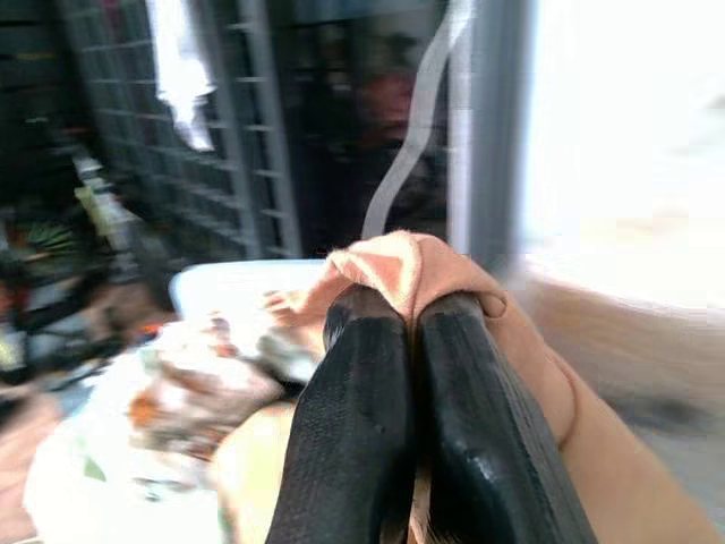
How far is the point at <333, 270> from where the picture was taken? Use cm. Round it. 10
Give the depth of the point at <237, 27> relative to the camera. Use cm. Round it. 123
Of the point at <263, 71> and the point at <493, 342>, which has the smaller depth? point at <493, 342>
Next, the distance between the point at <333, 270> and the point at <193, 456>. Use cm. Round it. 30
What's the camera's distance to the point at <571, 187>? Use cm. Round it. 82
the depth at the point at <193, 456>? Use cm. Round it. 34
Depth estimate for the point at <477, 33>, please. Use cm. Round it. 79
